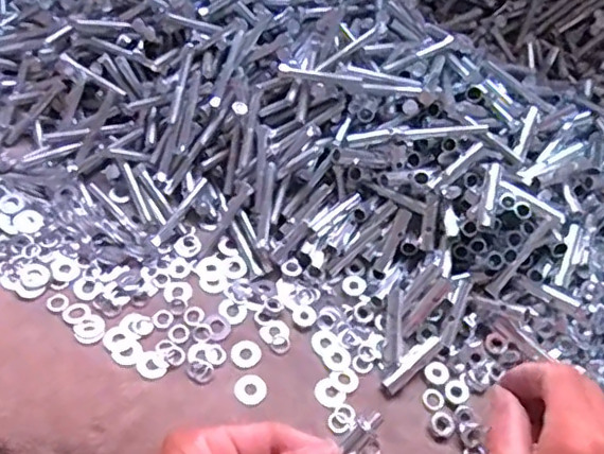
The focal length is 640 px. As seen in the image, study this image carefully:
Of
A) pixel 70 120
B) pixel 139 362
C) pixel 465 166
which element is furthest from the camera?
pixel 70 120

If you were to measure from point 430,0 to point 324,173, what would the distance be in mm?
200

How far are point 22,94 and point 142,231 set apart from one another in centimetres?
14.6

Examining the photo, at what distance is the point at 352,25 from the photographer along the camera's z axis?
0.453 meters

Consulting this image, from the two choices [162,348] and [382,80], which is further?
[382,80]

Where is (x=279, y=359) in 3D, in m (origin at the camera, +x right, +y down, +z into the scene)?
(-0.014, 0.078, 0.379)

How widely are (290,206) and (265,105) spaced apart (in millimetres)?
71

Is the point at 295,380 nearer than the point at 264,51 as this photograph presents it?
Yes

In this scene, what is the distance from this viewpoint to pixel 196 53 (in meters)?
0.440

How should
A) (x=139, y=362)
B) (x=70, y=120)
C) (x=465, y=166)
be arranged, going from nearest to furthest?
(x=139, y=362) → (x=465, y=166) → (x=70, y=120)

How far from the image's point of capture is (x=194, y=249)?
1.365ft

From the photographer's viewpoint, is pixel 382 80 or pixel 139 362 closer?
pixel 139 362

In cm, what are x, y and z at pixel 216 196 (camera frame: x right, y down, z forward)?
(-5.8, -2.1, 43.6)

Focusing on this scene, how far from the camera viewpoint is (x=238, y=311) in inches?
15.47

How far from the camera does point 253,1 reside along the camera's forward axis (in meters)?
0.448

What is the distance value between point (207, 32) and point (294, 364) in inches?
9.28

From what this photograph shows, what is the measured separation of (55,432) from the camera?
0.338m

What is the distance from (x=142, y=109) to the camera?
440 mm

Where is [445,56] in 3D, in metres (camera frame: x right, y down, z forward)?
(0.099, -0.118, 0.442)

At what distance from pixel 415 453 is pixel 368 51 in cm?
25.5

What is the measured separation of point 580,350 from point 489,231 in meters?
0.091

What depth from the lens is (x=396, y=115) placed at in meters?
0.425

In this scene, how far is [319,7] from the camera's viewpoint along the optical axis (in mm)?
451
